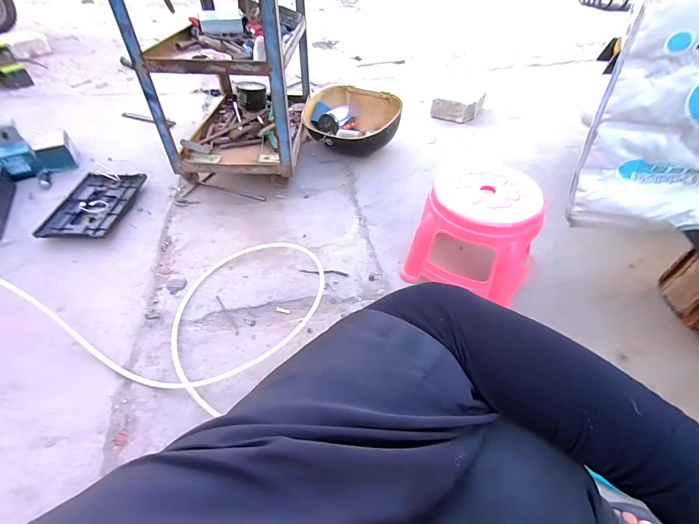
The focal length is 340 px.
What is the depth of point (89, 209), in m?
1.088
